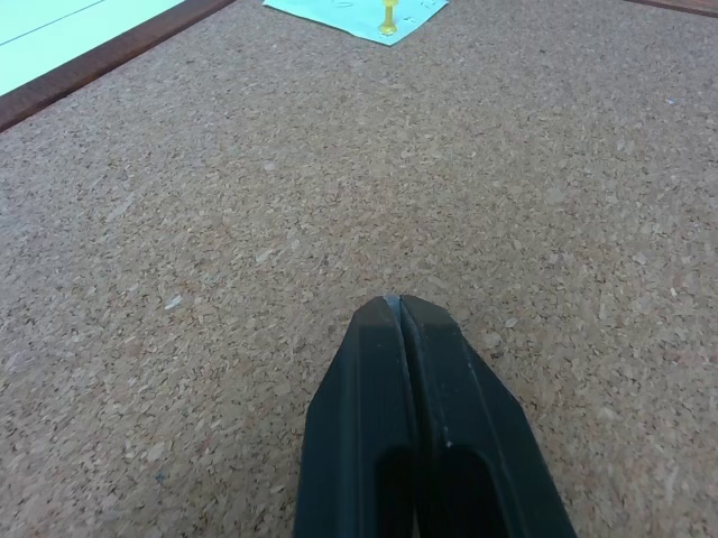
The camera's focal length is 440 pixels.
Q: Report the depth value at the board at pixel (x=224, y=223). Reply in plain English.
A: Close to 12.5 cm.
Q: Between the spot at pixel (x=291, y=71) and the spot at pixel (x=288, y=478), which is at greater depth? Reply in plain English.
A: My answer is the spot at pixel (x=291, y=71).
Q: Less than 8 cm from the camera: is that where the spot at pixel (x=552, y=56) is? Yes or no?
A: No
